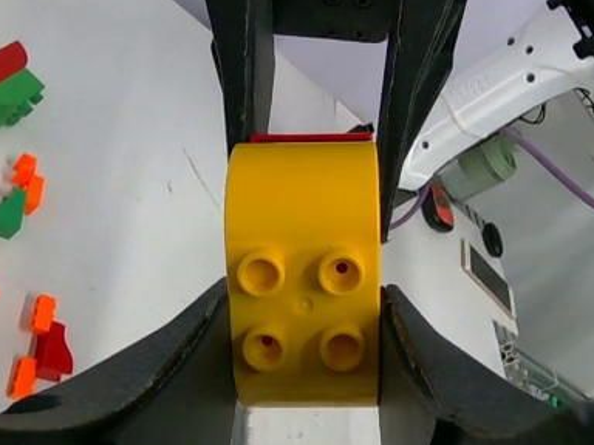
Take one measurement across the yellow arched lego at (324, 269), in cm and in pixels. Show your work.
True span ≈ 3.1 cm
Edges: (228, 271), (380, 269)
Span in pixels = √((380 − 228)² + (271 − 269)²) = 152 px
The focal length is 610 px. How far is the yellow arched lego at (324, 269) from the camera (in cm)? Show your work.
Distance from the camera = focal length × true span / span in pixels = 610 × 3.1 / 152 = 12.4 cm
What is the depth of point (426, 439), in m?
0.066
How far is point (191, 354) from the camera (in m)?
0.095
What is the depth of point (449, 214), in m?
1.001
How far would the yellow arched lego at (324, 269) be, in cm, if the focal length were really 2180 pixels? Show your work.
Distance from the camera = focal length × true span / span in pixels = 2180 × 3.1 / 152 = 44.5 cm
